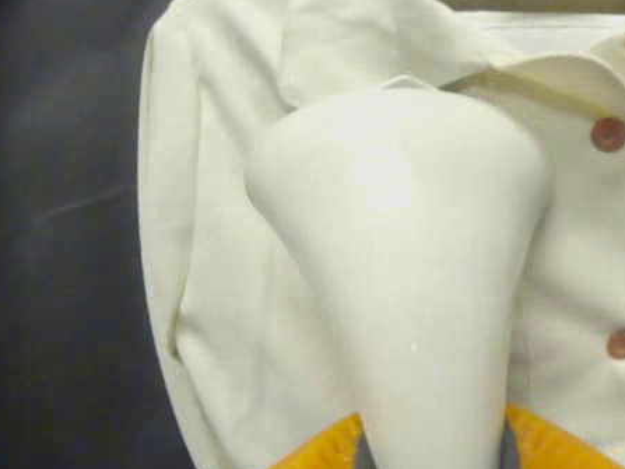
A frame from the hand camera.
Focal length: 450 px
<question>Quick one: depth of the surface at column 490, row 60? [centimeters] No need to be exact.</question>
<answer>roughly 14 centimetres</answer>
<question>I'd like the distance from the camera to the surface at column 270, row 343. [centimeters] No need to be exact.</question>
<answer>roughly 18 centimetres</answer>
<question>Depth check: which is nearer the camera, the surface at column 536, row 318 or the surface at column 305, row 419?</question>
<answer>the surface at column 536, row 318</answer>
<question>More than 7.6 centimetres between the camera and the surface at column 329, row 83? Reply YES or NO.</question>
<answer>YES</answer>
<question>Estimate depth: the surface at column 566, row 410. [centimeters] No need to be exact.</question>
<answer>roughly 15 centimetres</answer>
